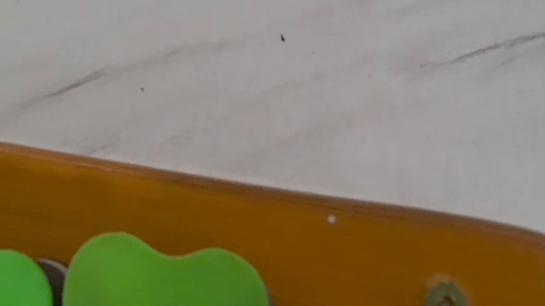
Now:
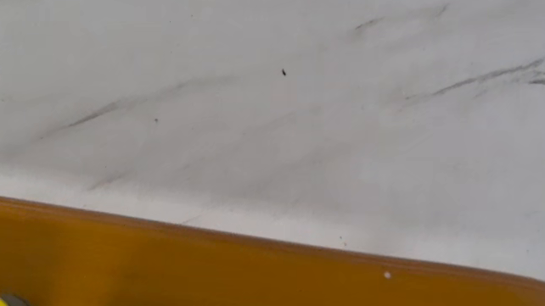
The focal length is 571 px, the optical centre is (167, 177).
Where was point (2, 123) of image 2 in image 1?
out of view
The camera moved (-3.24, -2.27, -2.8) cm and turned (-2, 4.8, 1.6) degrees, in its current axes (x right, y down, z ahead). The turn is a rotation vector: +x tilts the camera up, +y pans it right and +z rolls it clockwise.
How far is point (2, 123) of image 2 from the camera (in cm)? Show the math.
Same point in image 1: out of view, so can't triangulate
Depth ≈ 33.0 cm
